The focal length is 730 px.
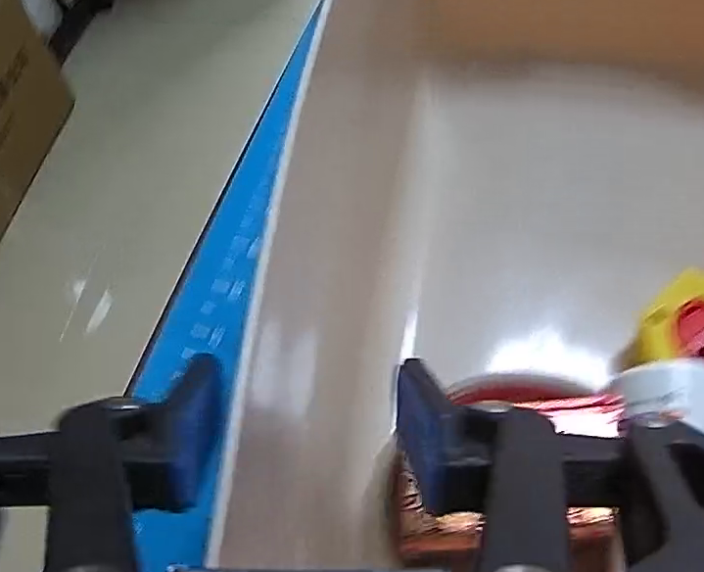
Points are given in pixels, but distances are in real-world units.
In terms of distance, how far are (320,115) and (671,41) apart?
194mm

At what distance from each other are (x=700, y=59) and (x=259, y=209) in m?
0.201

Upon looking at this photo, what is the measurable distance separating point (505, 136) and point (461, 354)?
0.097 metres

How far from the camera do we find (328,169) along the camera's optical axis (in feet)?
0.582

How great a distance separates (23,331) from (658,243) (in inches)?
27.69

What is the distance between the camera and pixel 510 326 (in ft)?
0.844

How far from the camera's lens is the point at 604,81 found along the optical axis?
298mm

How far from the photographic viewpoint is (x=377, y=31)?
215 millimetres

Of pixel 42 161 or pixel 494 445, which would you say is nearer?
pixel 494 445

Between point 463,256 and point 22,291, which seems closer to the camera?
point 463,256

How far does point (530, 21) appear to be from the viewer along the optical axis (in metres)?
0.290

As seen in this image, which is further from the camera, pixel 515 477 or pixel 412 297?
pixel 412 297

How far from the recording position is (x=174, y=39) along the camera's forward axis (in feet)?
3.114

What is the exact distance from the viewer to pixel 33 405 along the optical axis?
729 mm

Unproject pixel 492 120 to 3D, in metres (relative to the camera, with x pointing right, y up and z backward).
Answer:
(0.060, 0.068, -0.297)

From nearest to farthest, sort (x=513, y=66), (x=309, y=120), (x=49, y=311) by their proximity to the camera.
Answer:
(x=309, y=120)
(x=513, y=66)
(x=49, y=311)

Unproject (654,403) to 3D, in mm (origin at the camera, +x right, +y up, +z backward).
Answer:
(80, -32, -180)

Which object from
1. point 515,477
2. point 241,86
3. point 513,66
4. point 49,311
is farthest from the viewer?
point 241,86

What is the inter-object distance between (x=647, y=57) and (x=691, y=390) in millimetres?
174

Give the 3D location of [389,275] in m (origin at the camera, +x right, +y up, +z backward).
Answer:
(0.013, 0.004, -0.255)

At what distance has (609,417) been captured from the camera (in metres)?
0.183

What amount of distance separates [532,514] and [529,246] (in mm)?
207

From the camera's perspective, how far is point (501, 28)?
295 millimetres
